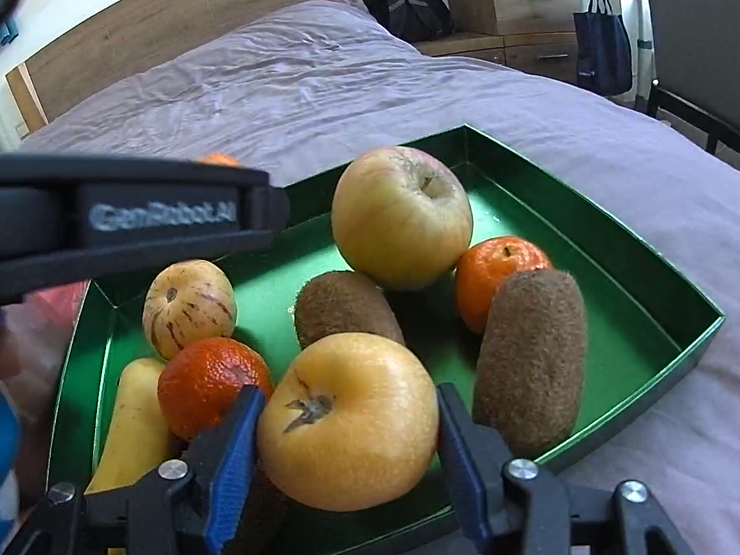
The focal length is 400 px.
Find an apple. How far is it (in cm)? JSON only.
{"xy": [402, 212], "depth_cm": 15.6}
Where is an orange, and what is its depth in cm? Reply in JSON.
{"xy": [485, 267], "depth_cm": 15.0}
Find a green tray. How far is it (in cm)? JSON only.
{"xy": [652, 322], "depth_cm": 14.2}
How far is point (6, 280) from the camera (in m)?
0.04
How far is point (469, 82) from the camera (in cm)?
45.5
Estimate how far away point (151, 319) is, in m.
0.18
